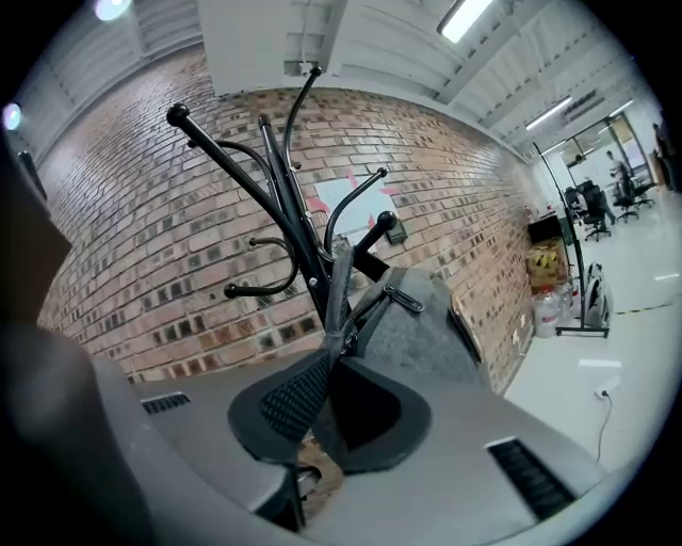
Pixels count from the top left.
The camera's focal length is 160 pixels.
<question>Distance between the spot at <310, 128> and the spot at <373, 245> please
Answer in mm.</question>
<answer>Just about 599 mm.</answer>
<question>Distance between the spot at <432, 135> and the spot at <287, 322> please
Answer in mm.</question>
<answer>Just about 1402 mm.</answer>
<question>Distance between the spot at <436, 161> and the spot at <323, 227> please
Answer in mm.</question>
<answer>Just about 860 mm.</answer>
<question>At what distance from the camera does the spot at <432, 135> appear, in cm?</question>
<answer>82.1 cm from the camera.</answer>
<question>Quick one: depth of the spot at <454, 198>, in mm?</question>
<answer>Depth: 756 mm.</answer>
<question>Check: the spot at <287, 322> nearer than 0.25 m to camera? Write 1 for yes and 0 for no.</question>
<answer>0</answer>
